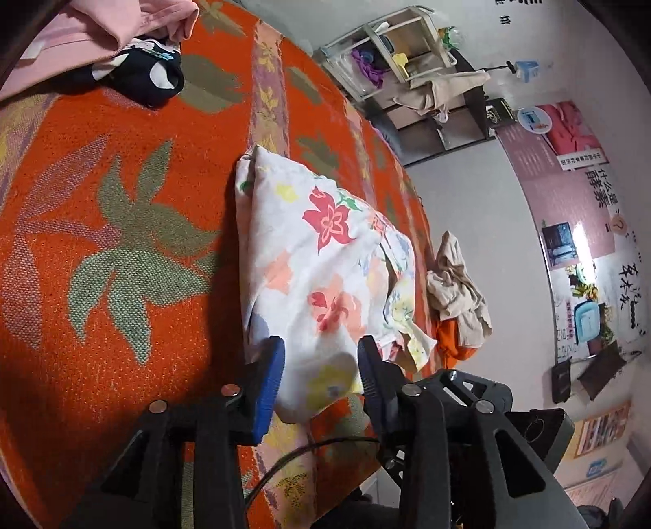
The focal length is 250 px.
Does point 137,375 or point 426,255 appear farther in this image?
point 426,255

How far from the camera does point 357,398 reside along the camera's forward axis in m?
0.24

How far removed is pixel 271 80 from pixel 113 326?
30.4cm

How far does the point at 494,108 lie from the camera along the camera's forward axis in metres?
1.02

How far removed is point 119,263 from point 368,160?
0.44m

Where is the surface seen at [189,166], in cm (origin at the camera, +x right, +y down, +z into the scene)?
(-9.0, -7.5, 14.0)

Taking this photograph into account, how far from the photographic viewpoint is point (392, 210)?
48.2cm

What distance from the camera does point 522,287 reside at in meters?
1.01

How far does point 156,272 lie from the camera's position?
11.4 cm

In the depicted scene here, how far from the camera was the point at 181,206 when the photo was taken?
0.13 metres

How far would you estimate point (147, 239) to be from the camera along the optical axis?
11.2 centimetres

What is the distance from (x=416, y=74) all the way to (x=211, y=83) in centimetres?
115.3

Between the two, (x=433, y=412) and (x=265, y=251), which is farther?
(x=265, y=251)

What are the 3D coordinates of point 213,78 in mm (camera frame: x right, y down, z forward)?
(-102, -184, 161)

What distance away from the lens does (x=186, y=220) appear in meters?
0.14

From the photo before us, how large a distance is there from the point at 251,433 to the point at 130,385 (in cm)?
7.9

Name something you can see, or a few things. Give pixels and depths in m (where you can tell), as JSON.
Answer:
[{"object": "pink garment", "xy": [101, 28]}, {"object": "floral garment", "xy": [325, 261], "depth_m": 0.181}, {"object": "orange patterned cloth", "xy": [122, 203], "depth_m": 0.100}]

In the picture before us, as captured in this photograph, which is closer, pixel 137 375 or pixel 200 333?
pixel 137 375
